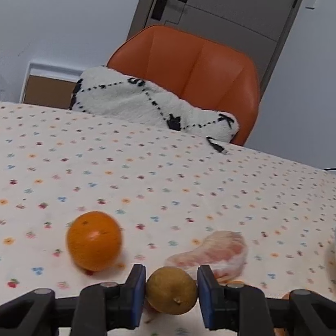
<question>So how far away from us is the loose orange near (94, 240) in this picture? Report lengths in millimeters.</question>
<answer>193 mm</answer>
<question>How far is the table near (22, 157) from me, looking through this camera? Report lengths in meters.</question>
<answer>0.293 m</answer>
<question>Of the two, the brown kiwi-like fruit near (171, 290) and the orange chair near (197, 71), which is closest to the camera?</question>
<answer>the brown kiwi-like fruit</answer>
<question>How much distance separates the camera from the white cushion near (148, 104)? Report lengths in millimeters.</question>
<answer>779 mm</answer>
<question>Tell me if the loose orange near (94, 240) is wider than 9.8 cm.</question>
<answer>no</answer>
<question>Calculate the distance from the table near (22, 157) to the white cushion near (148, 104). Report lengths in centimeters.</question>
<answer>53.8 cm</answer>
